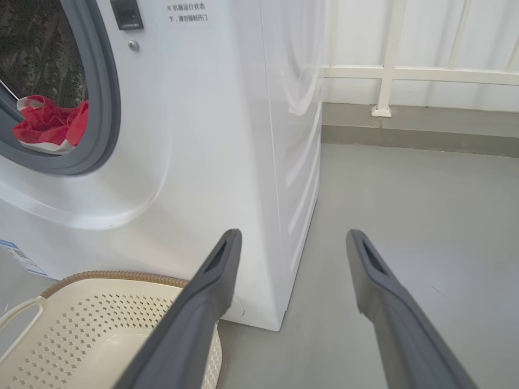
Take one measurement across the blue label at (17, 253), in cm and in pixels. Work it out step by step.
Physical span ≈ 10.0 cm
Endpoints: (2, 239), (40, 275)
Span in the image = √((40 - 2)² + (275 - 239)²) = 52 px
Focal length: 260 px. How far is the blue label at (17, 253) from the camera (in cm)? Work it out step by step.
Distance = focal length · physical span / span in the image = 260 · 10.0 / 52 = 50.0 cm
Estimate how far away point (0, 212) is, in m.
0.394
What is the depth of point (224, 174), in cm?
23.4
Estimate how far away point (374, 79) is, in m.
0.860
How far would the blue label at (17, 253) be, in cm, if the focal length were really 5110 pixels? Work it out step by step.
Distance = focal length · physical span / span in the image = 5110 · 10.0 / 52 = 982.7 cm
